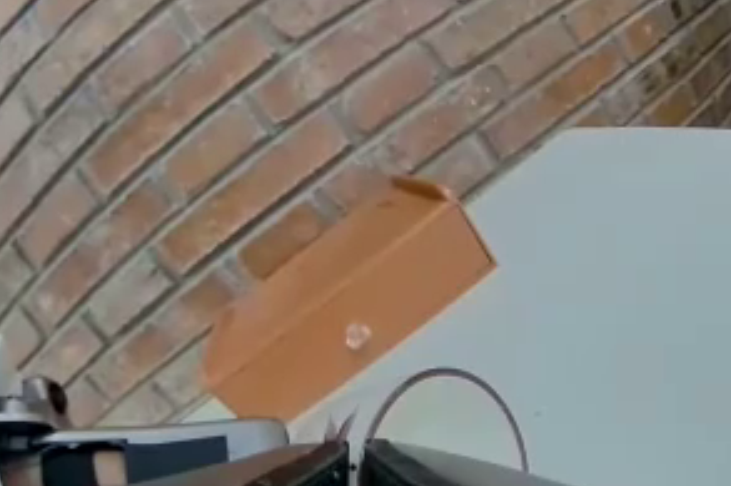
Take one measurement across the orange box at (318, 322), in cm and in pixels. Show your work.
Physical span ≈ 24.0 cm
Opposite edges: (221, 402), (461, 207)
Apparent span = √((461 - 221)² + (402 - 207)²) = 309 px
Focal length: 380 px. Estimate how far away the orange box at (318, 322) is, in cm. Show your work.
Distance from the camera = focal length · physical span / apparent span = 380 · 24.0 / 309 = 29.5 cm
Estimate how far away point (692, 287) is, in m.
0.16
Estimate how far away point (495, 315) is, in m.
0.25
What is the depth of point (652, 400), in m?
0.13
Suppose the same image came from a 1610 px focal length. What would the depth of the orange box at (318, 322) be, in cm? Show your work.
Distance from the camera = focal length · physical span / apparent span = 1610 · 24.0 / 309 = 125.0 cm
